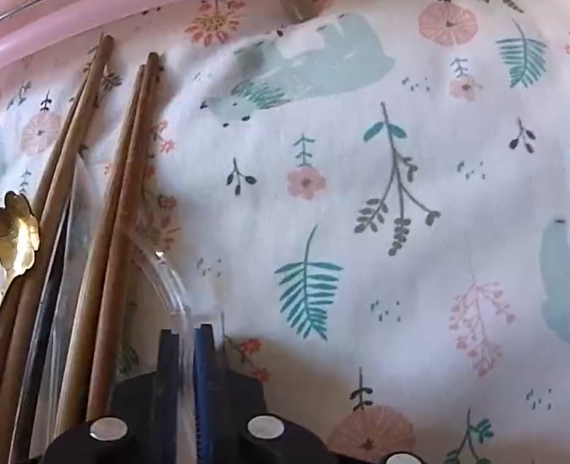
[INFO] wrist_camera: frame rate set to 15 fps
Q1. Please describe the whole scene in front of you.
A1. A white fabric with pink flowers, green leaves and pale green animal shapes fills most of the view. On the left are long wooden sticks, a dark utensil and a gold piece shaped like a flower, with something pink in the top corner. My dark gripper is at the bottom, with a clear plastic item by its jaws.

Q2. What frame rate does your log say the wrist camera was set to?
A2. 15 fps

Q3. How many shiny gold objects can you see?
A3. I can see one.

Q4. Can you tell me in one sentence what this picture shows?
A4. It shows my dark gripper over a white cloth printed with plants and animals, with wooden sticks and a few other utensils on the left.

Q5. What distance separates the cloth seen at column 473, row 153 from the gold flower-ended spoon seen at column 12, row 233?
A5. The actual distance between the cloth seen at column 473, row 153 and the gold flower-ended spoon seen at column 12, row 233 is close to 15.2 cm.

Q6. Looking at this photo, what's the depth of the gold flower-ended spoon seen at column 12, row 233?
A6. The range from the camera to the gold flower-ended spoon seen at column 12, row 233 is 13.4 cm.

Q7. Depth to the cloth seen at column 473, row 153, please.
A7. The scene depth at the cloth seen at column 473, row 153 is 12.5 cm.

